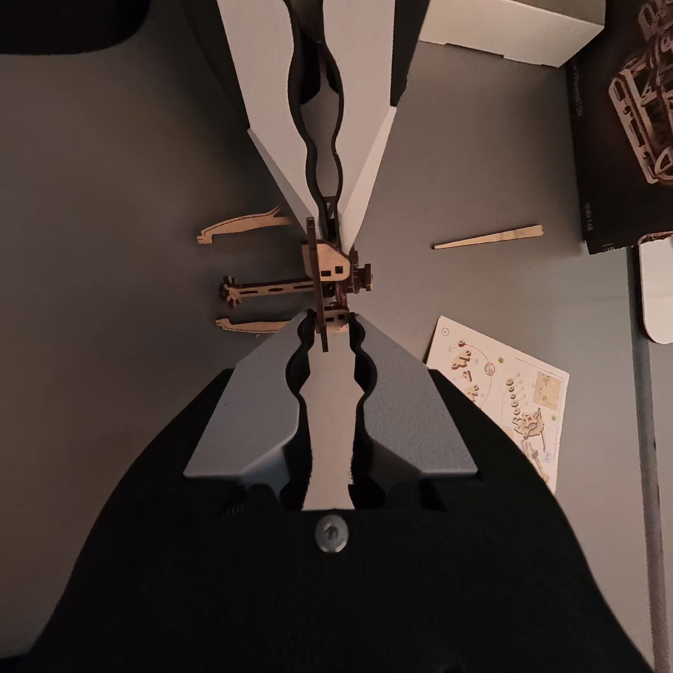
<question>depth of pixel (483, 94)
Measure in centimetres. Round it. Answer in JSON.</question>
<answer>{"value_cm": 22}</answer>
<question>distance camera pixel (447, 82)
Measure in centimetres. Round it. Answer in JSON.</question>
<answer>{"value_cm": 21}</answer>
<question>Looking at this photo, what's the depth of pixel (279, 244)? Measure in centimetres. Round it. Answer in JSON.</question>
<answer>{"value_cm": 18}</answer>
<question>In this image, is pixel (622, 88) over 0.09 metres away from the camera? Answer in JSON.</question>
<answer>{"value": true}</answer>
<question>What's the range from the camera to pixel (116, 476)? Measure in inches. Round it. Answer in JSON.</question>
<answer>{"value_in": 6}</answer>
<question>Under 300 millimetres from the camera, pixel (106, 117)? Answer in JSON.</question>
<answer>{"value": true}</answer>
